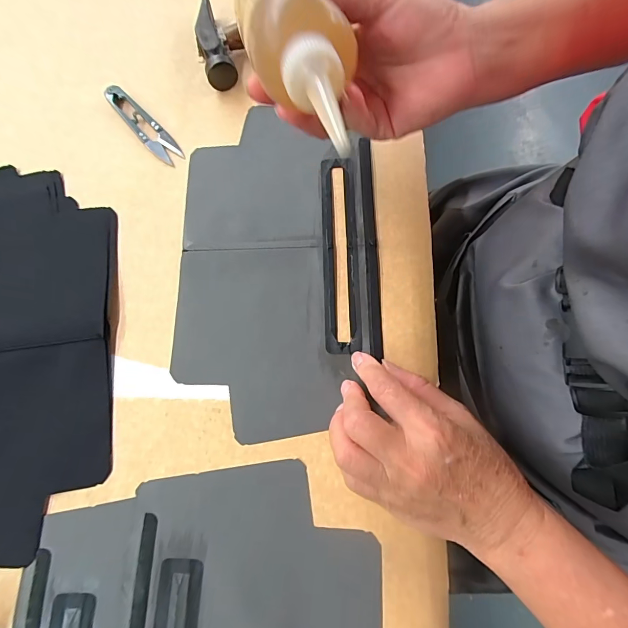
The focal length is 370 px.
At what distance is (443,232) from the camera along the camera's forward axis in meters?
0.415

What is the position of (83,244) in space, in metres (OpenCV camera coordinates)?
(-0.197, -0.060, 0.315)

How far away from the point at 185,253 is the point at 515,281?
0.263 metres

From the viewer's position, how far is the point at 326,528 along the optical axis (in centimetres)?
25.6

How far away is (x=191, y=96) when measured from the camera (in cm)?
36.1

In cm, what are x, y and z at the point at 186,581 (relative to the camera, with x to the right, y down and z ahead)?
(-8.6, 18.0, 24.9)

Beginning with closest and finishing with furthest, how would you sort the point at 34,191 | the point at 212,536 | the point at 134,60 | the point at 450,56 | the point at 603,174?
the point at 603,174 < the point at 450,56 < the point at 212,536 < the point at 34,191 < the point at 134,60

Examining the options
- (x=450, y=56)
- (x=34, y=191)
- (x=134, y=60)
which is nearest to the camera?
(x=450, y=56)

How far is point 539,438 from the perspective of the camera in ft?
0.879

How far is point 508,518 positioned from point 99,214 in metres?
0.387

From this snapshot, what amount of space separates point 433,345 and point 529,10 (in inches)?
9.16

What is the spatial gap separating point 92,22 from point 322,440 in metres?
0.491

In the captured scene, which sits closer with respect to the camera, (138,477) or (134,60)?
(138,477)

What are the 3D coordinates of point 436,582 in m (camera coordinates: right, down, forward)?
(0.082, 0.180, 0.248)

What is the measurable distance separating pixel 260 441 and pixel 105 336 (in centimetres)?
14.8

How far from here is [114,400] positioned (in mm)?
283

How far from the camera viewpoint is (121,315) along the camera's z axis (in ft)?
0.990

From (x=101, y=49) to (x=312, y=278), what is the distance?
34.0cm

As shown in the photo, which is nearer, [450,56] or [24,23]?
[450,56]

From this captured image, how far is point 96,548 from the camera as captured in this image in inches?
10.07

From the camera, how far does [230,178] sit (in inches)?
13.20

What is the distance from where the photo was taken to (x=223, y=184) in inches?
13.18

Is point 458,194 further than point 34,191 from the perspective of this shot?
Yes
